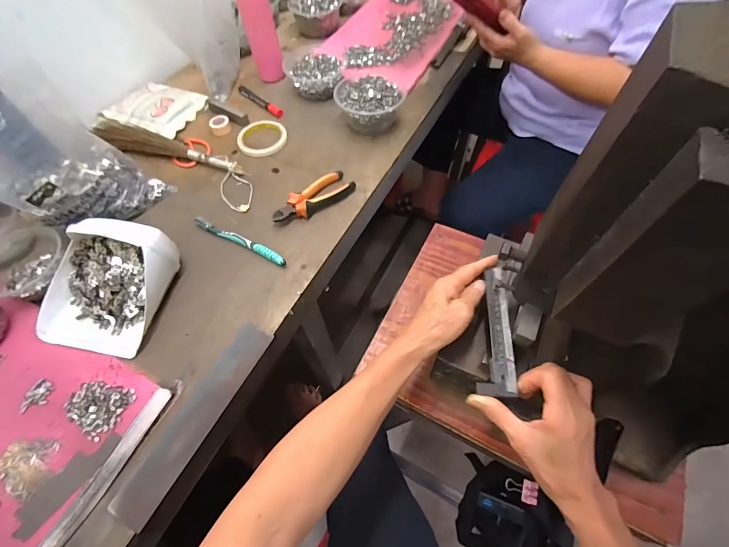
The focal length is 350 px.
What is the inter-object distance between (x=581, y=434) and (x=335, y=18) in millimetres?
987

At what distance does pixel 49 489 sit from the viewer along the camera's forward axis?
15.20 inches

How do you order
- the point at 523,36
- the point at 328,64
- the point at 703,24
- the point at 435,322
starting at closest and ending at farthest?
1. the point at 703,24
2. the point at 435,322
3. the point at 523,36
4. the point at 328,64

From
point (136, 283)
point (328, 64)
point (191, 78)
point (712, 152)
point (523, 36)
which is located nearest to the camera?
point (712, 152)

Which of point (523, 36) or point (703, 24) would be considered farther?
point (523, 36)

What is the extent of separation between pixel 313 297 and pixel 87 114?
62.7 centimetres

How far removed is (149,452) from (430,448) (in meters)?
0.80

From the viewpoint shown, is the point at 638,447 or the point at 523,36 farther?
the point at 523,36

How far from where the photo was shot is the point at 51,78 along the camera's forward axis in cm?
63.9

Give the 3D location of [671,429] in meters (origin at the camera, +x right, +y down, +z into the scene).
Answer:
(0.339, 0.172, 0.383)

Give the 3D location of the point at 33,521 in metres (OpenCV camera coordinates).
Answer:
(-0.354, 0.265, 0.371)

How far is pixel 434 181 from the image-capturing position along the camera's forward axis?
1.18 metres

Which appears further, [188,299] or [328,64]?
[328,64]

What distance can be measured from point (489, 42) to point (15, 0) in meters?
0.84

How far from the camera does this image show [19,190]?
520mm

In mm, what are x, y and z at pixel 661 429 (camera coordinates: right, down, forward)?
(334, 175, 389)

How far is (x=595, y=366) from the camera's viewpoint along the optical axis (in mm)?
369

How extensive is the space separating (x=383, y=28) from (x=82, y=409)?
38.17 inches

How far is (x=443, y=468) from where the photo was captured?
3.304 ft

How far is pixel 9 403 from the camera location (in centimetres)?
43.1

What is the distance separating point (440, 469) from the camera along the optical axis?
3.294 feet

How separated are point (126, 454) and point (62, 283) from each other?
10.33 inches

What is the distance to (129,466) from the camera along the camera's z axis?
40.4 centimetres
